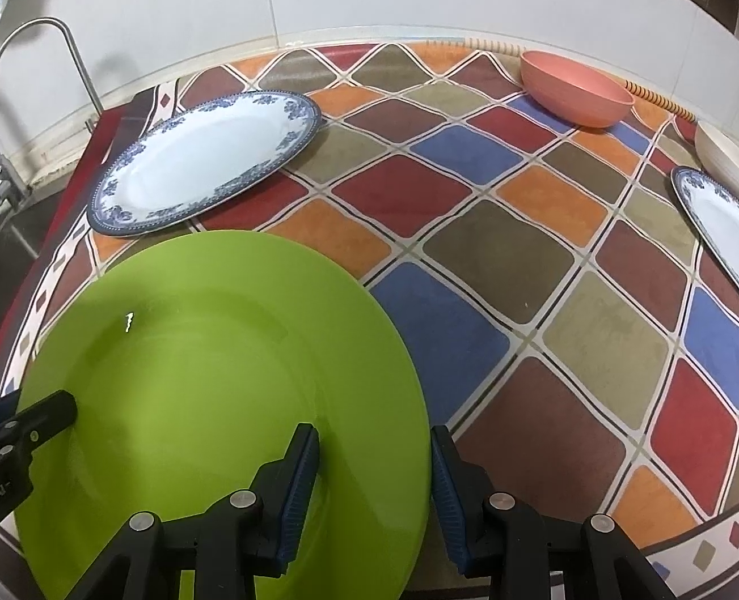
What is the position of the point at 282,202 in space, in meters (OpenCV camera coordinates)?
(-0.052, -0.060, 0.202)

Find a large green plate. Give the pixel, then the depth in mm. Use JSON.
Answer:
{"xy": [208, 358], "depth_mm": 139}

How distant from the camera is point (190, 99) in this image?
1.051ft

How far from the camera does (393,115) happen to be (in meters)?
0.266

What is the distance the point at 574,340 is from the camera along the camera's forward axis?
0.461 feet

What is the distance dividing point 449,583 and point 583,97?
34.8 cm

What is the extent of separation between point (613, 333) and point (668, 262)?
9.5cm

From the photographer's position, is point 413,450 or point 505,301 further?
point 505,301

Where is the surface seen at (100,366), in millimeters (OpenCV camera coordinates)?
(-137, 29, 137)

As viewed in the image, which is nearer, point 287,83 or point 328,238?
point 328,238

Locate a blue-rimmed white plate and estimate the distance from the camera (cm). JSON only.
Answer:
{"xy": [202, 159], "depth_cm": 24.4}

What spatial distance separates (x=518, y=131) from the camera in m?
0.254

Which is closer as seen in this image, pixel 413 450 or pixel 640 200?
pixel 413 450

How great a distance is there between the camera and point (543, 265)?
166mm

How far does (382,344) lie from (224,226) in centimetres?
13.2

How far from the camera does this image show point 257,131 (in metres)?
0.260

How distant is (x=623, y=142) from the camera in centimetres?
26.6

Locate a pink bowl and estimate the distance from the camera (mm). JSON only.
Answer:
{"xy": [576, 89], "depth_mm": 221}

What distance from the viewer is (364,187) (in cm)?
20.7

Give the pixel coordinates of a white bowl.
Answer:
(730, 159)

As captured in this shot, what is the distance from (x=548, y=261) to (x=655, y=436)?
105 mm
